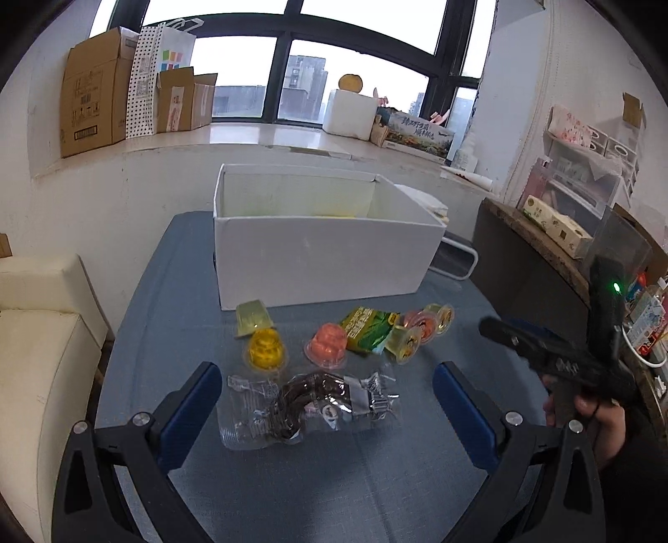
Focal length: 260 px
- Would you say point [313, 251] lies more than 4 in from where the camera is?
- Yes
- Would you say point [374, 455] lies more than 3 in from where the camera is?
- Yes
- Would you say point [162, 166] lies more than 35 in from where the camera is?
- No
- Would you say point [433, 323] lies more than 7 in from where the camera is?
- Yes
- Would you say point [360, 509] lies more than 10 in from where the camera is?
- No
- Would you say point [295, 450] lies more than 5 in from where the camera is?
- Yes
